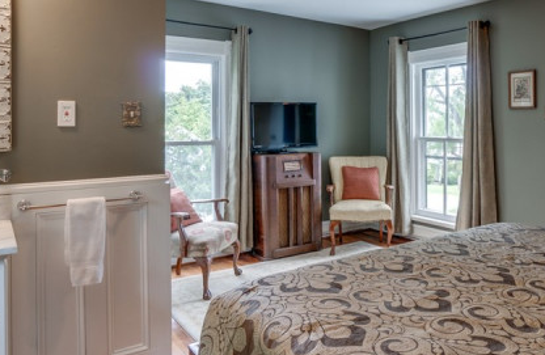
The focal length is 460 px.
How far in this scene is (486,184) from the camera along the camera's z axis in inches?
160

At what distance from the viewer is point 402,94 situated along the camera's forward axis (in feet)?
16.3

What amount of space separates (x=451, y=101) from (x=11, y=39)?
3999mm

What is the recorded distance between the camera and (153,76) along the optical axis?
252 centimetres

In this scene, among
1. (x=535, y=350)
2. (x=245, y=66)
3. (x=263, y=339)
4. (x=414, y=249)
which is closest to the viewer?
(x=535, y=350)

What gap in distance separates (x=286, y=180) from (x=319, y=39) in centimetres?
174

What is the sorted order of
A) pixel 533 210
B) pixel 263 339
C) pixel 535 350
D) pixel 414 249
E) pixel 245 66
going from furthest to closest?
pixel 245 66 > pixel 533 210 > pixel 414 249 > pixel 263 339 > pixel 535 350

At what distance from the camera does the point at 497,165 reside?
13.3 ft

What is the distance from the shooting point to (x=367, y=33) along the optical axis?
216 inches

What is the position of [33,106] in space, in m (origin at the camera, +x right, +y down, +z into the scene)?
(-1.06, -0.34, 2.31)

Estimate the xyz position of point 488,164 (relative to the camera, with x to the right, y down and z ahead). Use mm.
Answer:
(2046, -118, 4047)

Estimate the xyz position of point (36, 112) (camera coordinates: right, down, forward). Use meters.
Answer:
(-1.05, -0.32, 2.32)

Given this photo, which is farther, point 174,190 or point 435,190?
point 435,190

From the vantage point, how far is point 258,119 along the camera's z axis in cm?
472

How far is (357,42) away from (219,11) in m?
1.78

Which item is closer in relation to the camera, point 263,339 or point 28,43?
point 263,339

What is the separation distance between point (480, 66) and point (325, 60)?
1.84m

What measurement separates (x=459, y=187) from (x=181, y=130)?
2.91 meters

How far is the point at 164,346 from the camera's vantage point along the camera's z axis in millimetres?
2730

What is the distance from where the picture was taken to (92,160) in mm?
2451

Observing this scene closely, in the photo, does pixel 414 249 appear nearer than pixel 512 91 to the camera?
Yes

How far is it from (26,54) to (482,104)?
3.55 meters

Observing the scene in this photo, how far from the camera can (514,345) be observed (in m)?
1.13
